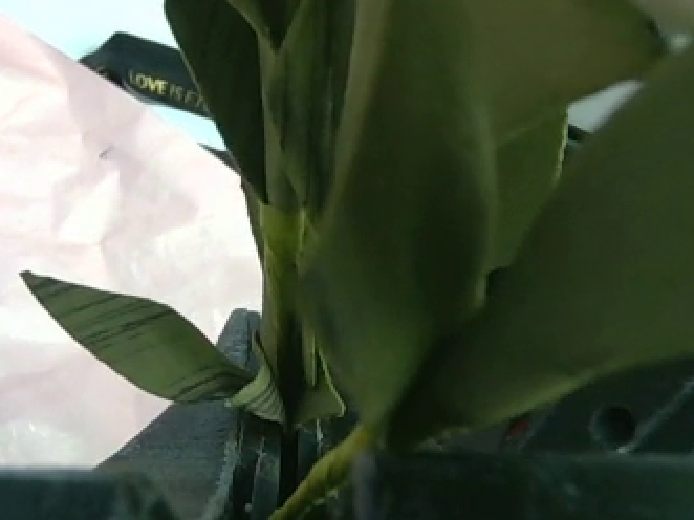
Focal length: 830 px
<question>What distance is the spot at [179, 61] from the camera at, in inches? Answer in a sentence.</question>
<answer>The camera sees the spot at [179, 61] at a depth of 24.6 in.</answer>
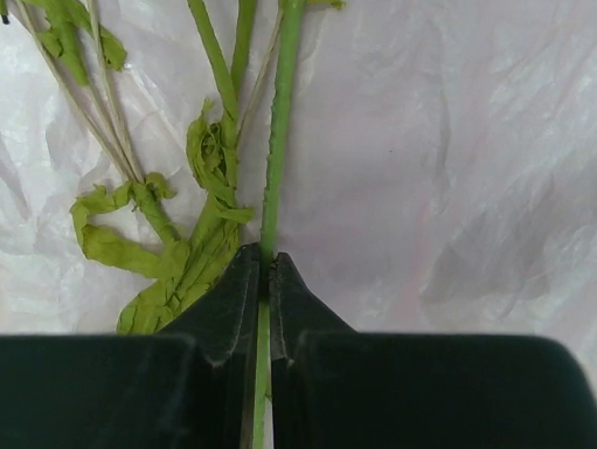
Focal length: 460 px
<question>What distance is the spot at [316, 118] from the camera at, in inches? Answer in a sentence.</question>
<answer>The camera sees the spot at [316, 118] at a depth of 5.4 in.</answer>
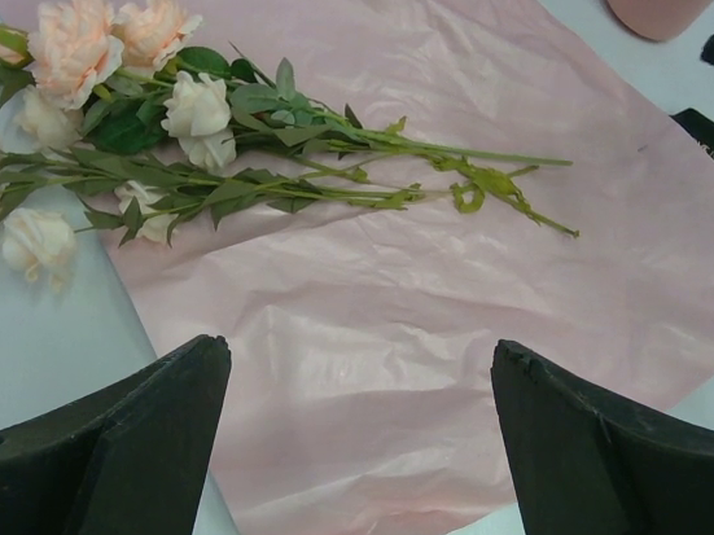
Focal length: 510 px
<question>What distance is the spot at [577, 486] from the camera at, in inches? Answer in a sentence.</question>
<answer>The camera sees the spot at [577, 486] at a depth of 3.5 in.</answer>
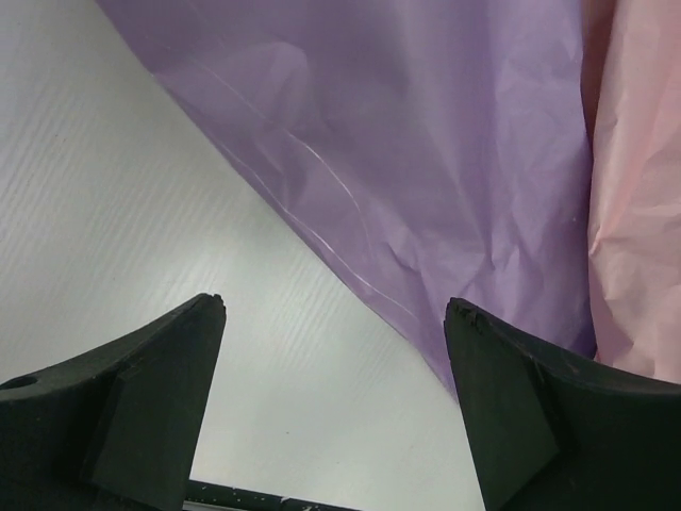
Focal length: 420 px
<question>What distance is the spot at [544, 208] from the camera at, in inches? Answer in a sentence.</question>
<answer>The camera sees the spot at [544, 208] at a depth of 9.8 in.</answer>
